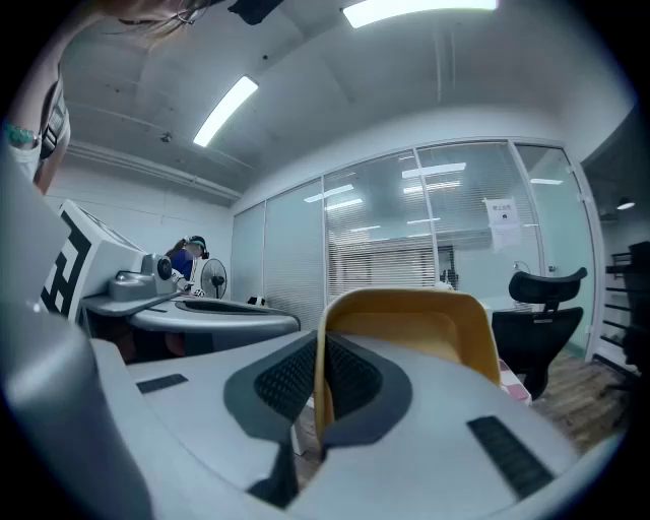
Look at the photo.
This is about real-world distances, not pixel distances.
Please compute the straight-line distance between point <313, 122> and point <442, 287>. They're about 2.70 metres apart.
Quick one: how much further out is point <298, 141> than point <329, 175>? Roughly 0.33 metres farther from the camera.
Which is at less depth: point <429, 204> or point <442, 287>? That would be point <442, 287>.
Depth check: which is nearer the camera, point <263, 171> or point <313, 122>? Point <313, 122> is nearer the lens.
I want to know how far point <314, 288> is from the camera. About 1.69 metres.
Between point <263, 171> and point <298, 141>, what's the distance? That's roughly 0.83 metres.
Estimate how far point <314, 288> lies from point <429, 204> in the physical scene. 1.42 metres or so.
